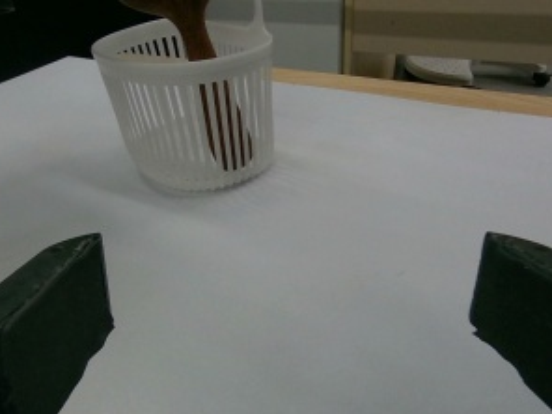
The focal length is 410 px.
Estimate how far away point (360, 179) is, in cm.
29.0
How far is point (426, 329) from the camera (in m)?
0.189
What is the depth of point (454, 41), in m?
1.261
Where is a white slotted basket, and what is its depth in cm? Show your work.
Pixel: (198, 146)
Edge pixels: (117, 122), (271, 83)
Span in the image = sqrt((271 - 117)^2 + (122 - 83)^2) = 159 px
Physical span ≈ 11.3 cm
Distance = focal length * physical span / span in the image = 410 * 11.3 / 159 = 29.1 cm
